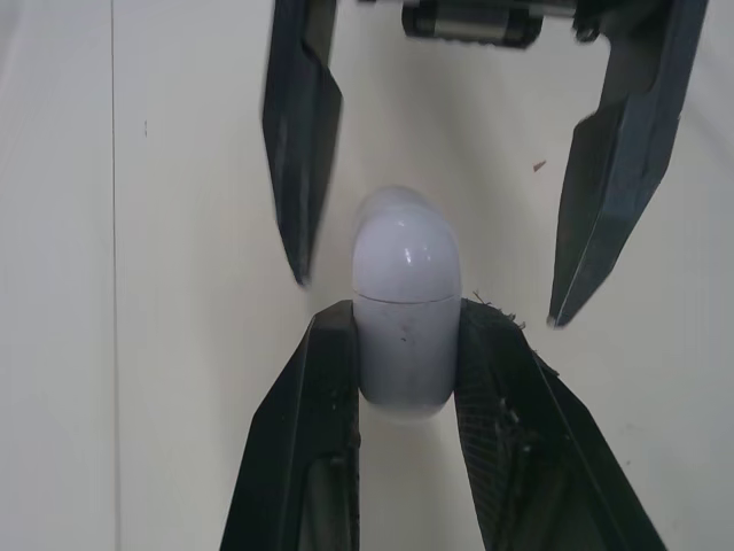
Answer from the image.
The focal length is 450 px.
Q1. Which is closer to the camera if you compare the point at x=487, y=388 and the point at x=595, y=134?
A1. The point at x=487, y=388

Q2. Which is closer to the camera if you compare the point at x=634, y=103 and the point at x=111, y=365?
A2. The point at x=634, y=103

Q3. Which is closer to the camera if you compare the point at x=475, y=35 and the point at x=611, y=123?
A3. The point at x=611, y=123

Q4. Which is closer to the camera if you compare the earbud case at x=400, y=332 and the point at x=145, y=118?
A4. The earbud case at x=400, y=332

